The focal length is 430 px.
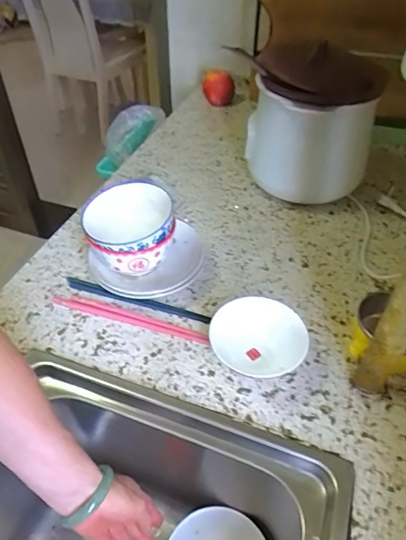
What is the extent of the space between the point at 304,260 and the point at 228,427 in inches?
11.93

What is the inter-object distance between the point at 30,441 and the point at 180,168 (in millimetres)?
600

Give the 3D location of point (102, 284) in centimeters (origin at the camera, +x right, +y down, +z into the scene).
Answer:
(-14.6, 2.2, 62.5)

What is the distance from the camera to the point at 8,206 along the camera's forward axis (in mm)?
1785

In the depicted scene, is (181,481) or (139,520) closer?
(139,520)

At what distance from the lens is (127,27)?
92.99 inches

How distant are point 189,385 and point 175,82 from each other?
0.954m

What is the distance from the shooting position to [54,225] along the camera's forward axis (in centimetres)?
207.2

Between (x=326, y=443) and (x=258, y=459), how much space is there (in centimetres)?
7.4

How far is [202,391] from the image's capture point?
1.670 feet

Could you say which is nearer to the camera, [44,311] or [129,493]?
[129,493]

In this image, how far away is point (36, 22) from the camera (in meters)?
2.190

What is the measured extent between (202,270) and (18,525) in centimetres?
43.0

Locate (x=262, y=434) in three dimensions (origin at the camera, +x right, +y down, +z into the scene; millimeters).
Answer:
(64, 178, 468)

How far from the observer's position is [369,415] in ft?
1.606

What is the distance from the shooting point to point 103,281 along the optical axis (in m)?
0.628

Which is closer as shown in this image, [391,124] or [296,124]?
[296,124]

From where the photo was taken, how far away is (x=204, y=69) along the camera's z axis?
1139 millimetres

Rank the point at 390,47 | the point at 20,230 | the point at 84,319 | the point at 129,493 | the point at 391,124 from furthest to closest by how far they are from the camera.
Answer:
the point at 20,230
the point at 391,124
the point at 390,47
the point at 84,319
the point at 129,493

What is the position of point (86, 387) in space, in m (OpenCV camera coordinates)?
(-0.139, 0.140, 0.512)

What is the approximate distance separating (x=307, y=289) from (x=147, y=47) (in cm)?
205.9

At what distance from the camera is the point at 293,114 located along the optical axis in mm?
649

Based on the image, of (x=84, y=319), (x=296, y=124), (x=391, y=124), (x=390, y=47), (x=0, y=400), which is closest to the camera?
(x=0, y=400)
